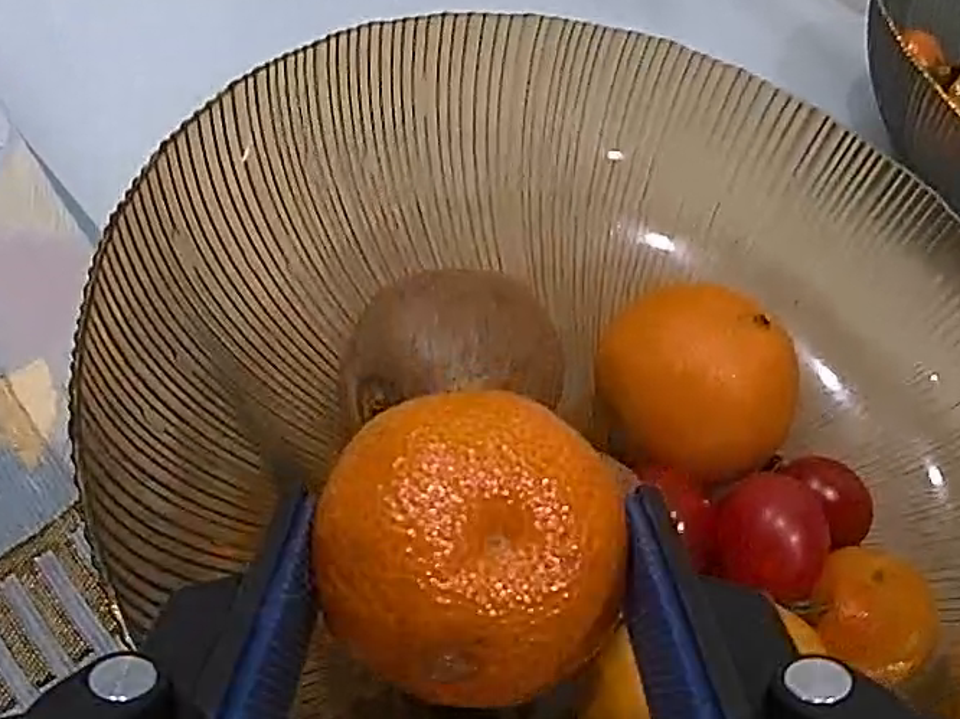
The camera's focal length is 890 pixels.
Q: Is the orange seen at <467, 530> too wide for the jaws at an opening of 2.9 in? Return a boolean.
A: false
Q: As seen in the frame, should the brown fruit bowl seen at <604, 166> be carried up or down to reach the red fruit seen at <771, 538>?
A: down
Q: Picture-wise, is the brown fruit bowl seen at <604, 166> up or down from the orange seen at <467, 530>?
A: up
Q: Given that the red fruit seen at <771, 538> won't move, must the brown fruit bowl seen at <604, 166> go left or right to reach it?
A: right
